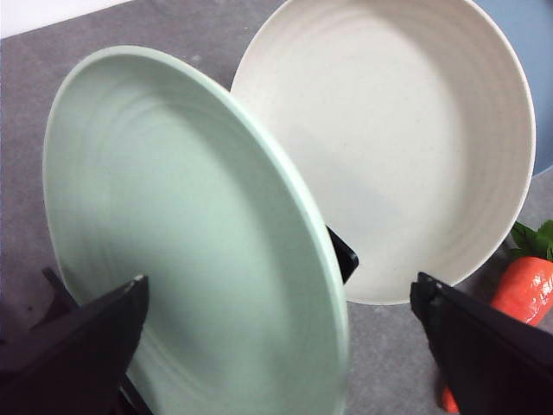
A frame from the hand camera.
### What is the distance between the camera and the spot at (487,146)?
0.213 metres

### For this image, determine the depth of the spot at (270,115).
0.288 metres

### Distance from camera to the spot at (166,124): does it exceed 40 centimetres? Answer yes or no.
no

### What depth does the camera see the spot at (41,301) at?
0.273 metres

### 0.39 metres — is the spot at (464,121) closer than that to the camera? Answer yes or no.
yes

